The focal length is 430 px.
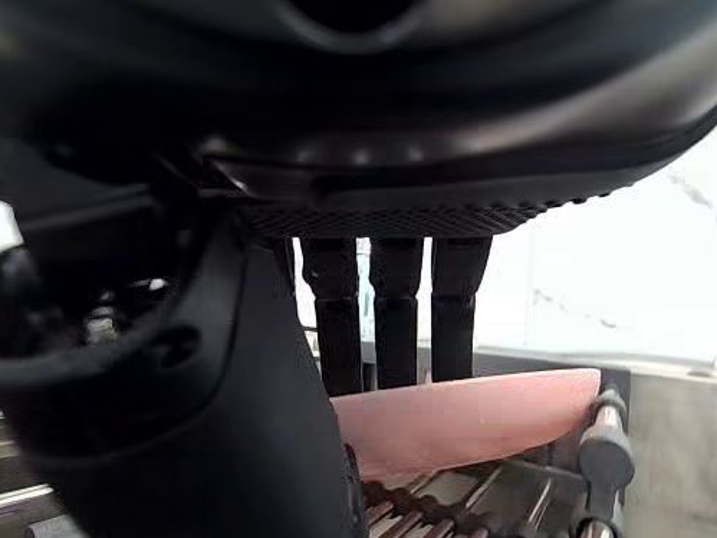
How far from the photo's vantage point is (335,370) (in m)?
0.14

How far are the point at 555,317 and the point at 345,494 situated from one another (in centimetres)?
43.1

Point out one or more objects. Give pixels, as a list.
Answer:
- plate (495, 417)

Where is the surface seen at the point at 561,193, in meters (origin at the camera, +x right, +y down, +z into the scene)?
(0.033, -0.012, 0.068)

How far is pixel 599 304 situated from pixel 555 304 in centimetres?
4.3

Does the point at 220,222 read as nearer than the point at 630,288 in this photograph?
Yes

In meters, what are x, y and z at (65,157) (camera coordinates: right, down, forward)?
(-0.033, -0.013, 0.051)

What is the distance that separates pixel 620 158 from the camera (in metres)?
0.06

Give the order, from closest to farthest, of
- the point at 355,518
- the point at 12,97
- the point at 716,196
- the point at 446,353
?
the point at 12,97
the point at 355,518
the point at 446,353
the point at 716,196

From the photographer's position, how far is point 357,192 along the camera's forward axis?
0.215 feet

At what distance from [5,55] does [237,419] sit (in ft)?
0.15

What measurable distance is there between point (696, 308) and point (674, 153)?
0.42 m

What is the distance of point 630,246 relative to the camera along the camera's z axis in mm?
411

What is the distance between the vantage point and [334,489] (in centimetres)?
7.1

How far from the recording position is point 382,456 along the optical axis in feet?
0.45

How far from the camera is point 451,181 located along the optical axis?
0.218 feet

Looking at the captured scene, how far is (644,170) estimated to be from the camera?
6.4 cm

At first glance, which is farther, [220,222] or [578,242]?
[578,242]
